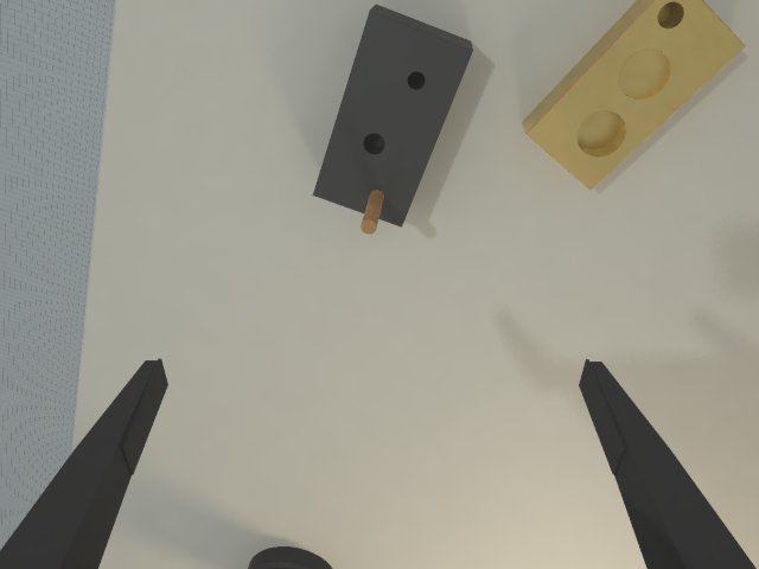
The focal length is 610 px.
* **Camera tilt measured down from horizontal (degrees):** 60°
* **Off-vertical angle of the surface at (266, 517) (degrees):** 90°
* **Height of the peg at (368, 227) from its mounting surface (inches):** 1.7 inches
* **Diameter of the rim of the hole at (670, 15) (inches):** 0.5 inches
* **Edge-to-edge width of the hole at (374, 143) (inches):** 0.5 inches
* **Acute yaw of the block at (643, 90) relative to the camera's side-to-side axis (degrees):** 51°
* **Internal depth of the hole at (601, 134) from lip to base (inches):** 0.6 inches
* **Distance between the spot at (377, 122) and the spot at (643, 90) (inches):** 5.8 inches
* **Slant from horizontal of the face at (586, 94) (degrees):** 0°
